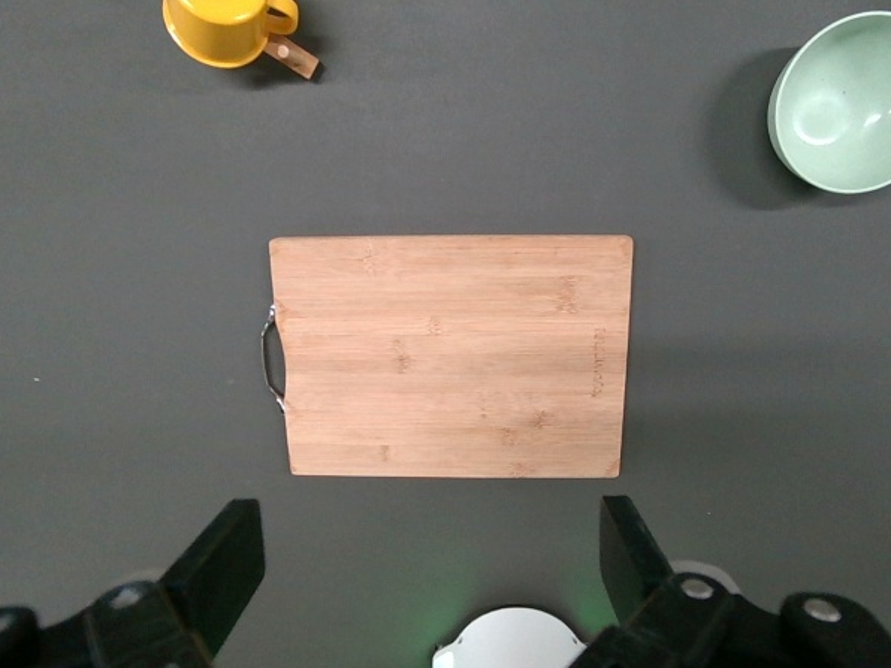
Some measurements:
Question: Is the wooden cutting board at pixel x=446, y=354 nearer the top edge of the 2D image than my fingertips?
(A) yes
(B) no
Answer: (A) yes

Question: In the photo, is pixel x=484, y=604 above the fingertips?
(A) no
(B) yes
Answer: (A) no

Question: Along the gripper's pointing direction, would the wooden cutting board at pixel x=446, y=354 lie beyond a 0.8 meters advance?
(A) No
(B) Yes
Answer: (A) No

